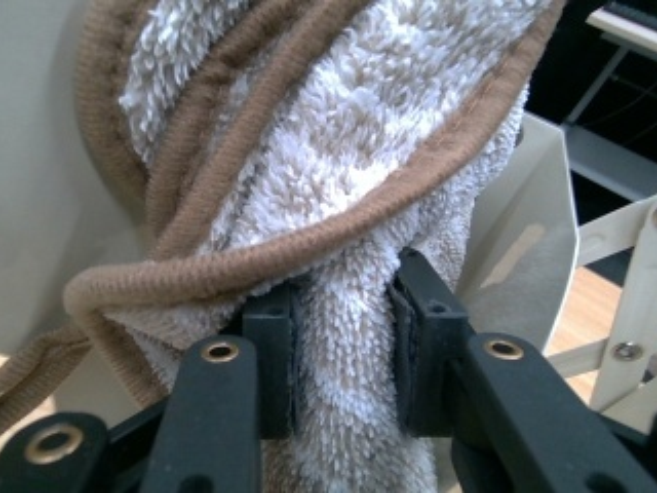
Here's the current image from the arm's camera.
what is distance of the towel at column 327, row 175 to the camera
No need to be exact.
8 cm

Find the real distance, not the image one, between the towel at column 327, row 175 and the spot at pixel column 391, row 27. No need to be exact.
3 cm

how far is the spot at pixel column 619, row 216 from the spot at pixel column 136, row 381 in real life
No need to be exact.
16 cm

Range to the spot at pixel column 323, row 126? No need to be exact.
8 cm

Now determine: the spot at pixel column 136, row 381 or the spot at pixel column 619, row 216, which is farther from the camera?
the spot at pixel column 619, row 216

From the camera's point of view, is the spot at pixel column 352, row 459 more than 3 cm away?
yes

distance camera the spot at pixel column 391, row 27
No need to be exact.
8 cm

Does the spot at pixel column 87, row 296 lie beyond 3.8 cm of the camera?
yes

